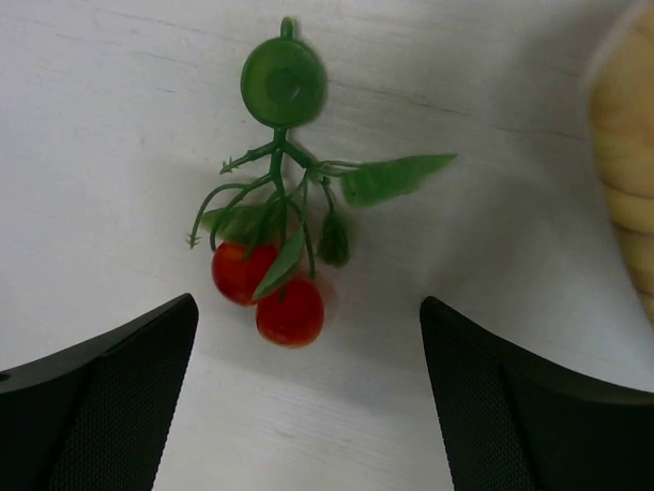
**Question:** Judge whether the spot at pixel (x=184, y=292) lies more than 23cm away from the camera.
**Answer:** No.

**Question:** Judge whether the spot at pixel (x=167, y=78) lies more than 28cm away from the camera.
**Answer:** No.

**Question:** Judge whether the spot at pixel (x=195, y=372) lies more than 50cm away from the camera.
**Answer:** No.

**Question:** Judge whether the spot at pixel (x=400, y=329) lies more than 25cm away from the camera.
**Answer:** No.

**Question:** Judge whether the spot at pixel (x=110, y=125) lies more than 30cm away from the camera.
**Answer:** No.

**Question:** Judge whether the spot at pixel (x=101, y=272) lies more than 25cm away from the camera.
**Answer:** No.

